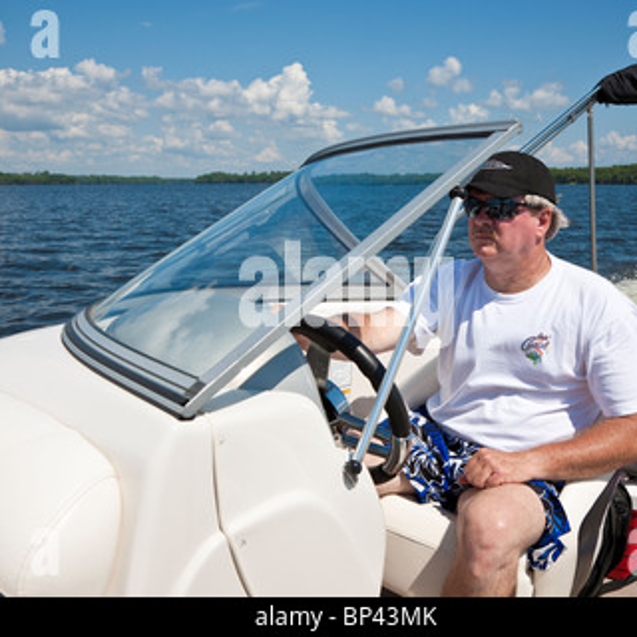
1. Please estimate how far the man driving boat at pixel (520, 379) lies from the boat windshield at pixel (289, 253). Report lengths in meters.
About 0.69 m
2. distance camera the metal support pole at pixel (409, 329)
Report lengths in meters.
About 2.31 m
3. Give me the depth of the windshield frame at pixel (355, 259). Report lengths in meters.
About 2.18 m
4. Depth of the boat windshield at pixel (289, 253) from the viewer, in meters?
About 2.60 m
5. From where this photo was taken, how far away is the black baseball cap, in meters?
About 2.49 m
